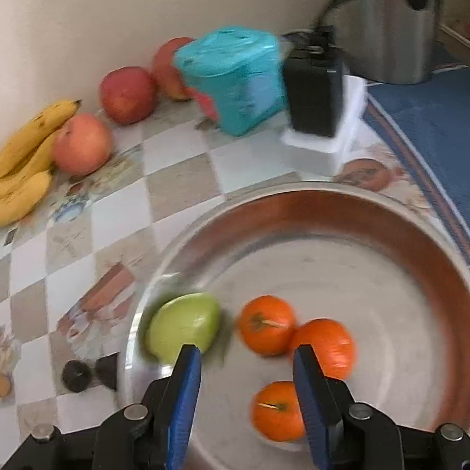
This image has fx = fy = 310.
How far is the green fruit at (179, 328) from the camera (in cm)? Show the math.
Real size: about 5.4 cm
Edges: (145, 343), (220, 312)
Size in the image = sqrt((220 - 145)^2 + (343 - 312)^2) = 81 px
Depth = focal length * real size / size in the image = 310 * 5.4 / 81 = 20.7 cm
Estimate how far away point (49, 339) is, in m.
0.251
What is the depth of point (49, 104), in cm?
34.5
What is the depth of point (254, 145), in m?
0.279
